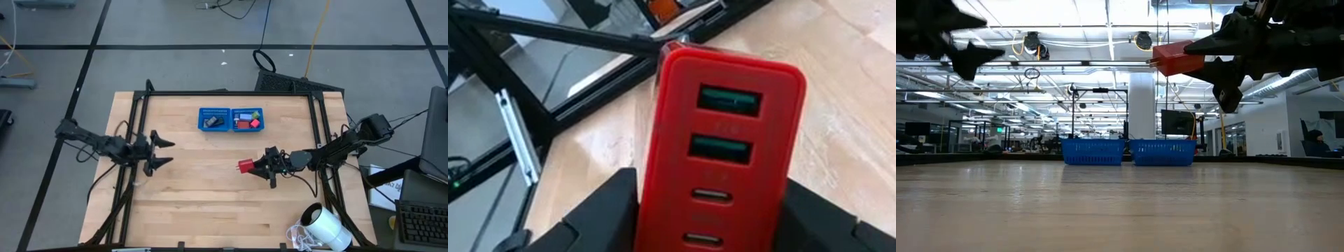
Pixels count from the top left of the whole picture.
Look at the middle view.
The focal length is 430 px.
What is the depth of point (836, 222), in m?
0.073
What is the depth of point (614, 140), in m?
0.544
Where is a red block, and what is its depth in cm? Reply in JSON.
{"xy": [718, 169], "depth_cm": 8.1}
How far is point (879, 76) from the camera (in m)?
0.340
